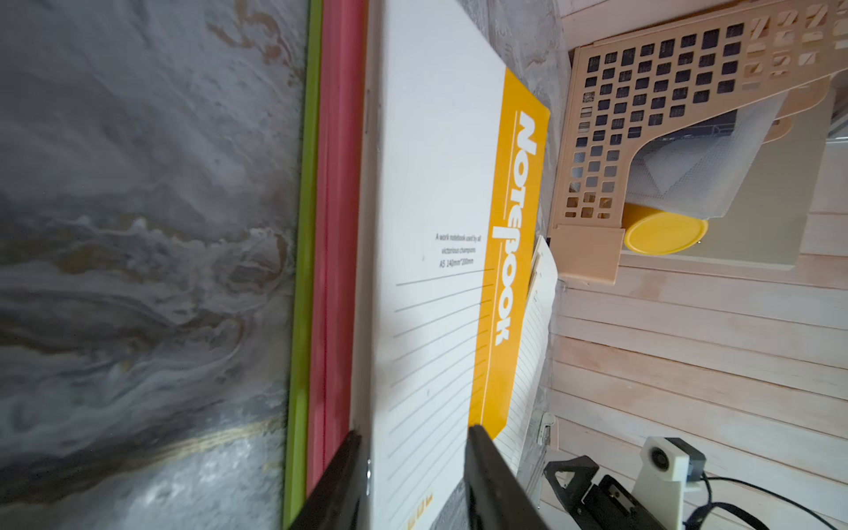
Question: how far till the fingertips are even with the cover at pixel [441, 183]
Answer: 53 millimeters along the approach axis.

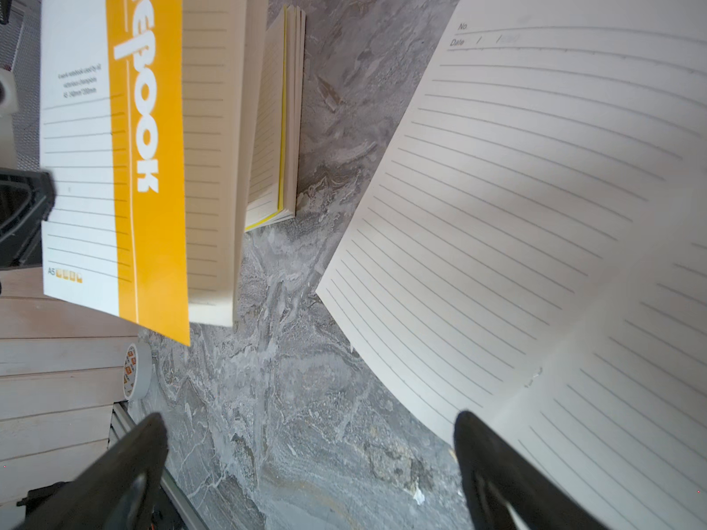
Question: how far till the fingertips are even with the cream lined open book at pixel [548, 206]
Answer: 82 millimeters along the approach axis.

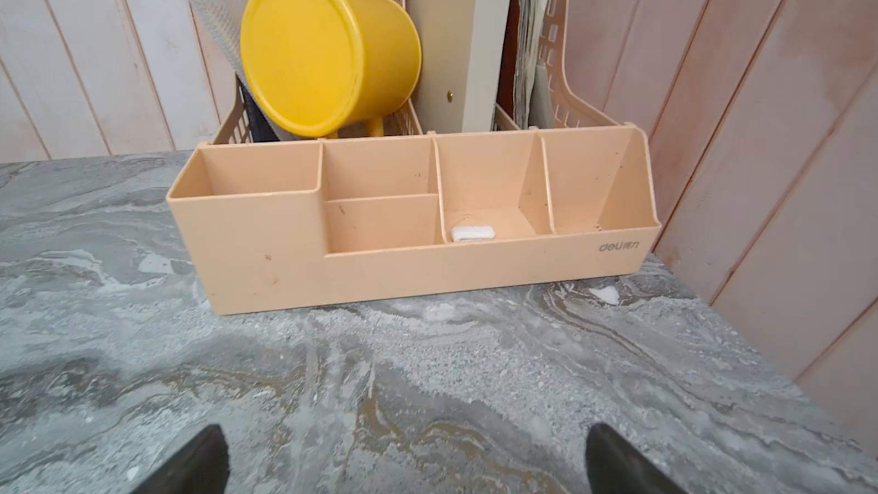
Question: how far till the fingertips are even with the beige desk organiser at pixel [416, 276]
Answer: 166 millimeters along the approach axis.

